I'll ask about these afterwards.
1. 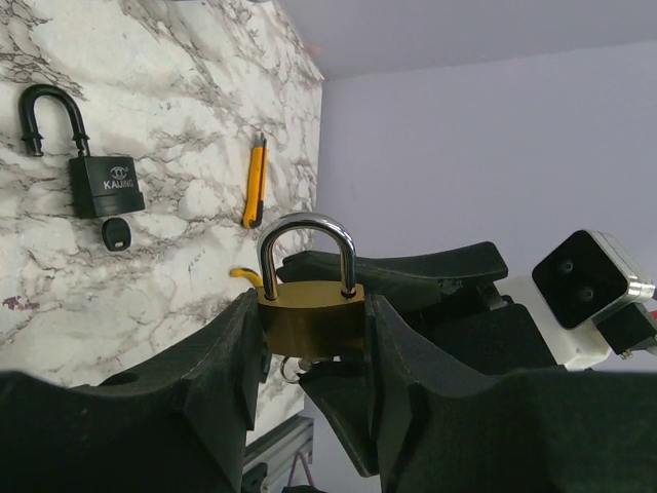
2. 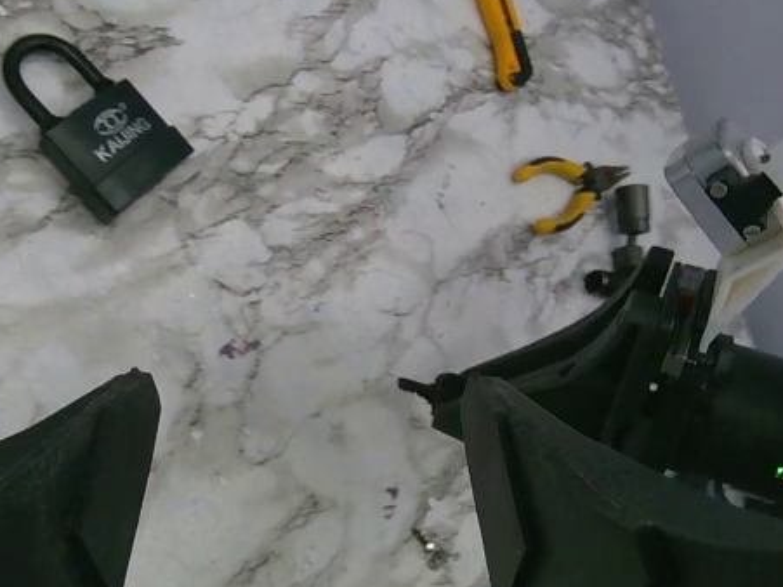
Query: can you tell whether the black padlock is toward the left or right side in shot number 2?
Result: left
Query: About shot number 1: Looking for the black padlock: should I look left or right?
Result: left
